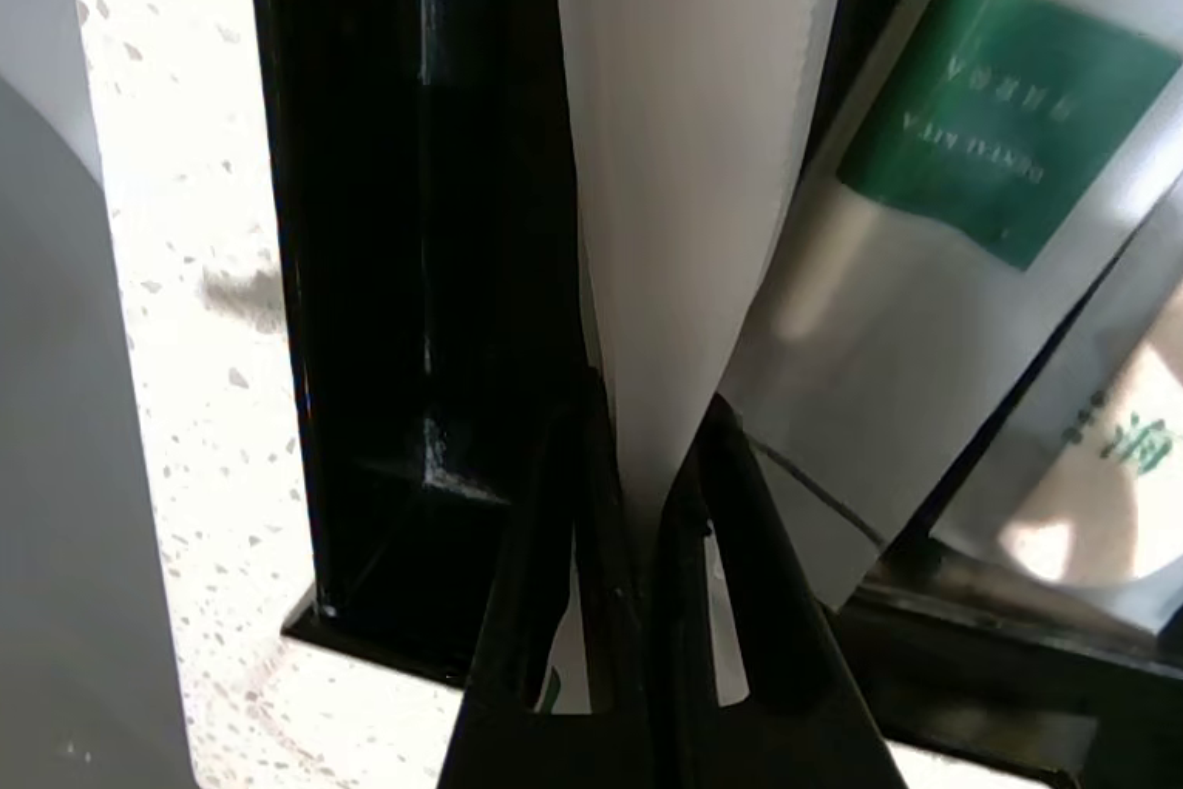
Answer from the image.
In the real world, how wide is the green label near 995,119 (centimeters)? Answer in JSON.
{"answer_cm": 2.7}
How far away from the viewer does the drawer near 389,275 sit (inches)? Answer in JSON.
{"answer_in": 6.2}
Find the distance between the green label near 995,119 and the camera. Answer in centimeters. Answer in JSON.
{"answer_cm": 11.7}
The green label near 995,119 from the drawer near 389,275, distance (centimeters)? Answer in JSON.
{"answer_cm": 8.8}
